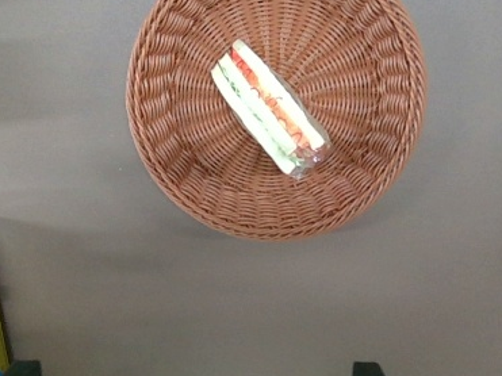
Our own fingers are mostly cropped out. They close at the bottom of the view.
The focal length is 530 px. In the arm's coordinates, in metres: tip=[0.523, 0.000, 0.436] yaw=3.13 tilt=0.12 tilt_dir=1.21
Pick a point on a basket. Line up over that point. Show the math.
Basket: at (184, 154)
Going straight down, the gripper lands at: (242, 142)
Gap right in the picture ≈ -0.062 m
Gap up in the picture ≈ -0.012 m
Picture right, in the arm's axes = (cos(yaw), sin(yaw)) = (cos(3.13), sin(3.13)) = (-1.000, 0.012)
Picture up, in the arm's axes = (-sin(yaw), cos(yaw)) = (-0.012, -1.000)
Move = gap right × picture right + gap up × picture up = -0.062 × (-1.000, 0.012) + (-0.012) × (-0.012, -1.000) = (0.062, 0.011) m
Target = tip + move = (0.523, 0.000) + (0.062, 0.011) = (0.585, 0.011) m
Length of the move = √(0.062² + 0.011²) = 0.063 m
Lined up before moving (within 0.02 m)? 0.063 ≥ 0.02, so no
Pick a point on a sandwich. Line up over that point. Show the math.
Sandwich: at (267, 107)
Going straight down, the gripper lands at: (242, 142)
Gap right in the picture ≈ 0.026 m
Gap up in the picture ≈ 0.046 m
Picture right, in the arm's axes = (cos(yaw), sin(yaw)) = (cos(3.13), sin(3.13)) = (-1.000, 0.012)
Picture up, in the arm's axes = (-sin(yaw), cos(yaw)) = (-0.012, -1.000)
Move = gap right × picture right + gap up × picture up = 0.026 × (-1.000, 0.012) + 0.046 × (-0.012, -1.000) = (-0.027, -0.046) m
Target = tip + move = (0.523, 0.000) + (-0.027, -0.046) = (0.496, -0.046) m
Length of the move = √((-0.027)² + (-0.046)²) = 0.053 m
Lined up before moving (within 0.02 m)? 0.053 ≥ 0.02, so no
